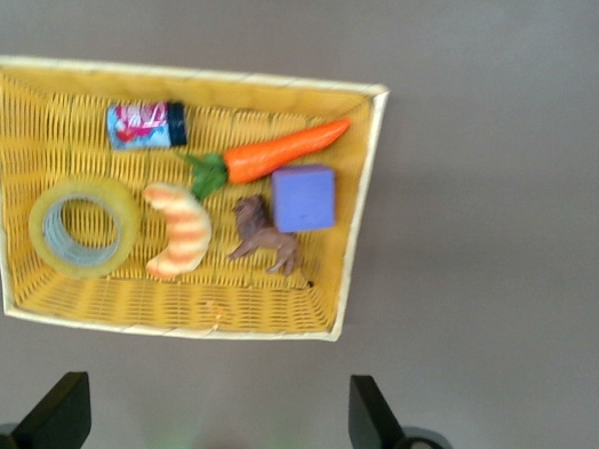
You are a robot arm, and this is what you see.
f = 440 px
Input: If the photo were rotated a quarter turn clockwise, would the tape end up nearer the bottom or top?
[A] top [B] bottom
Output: [A] top
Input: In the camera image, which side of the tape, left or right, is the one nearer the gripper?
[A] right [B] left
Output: [A] right
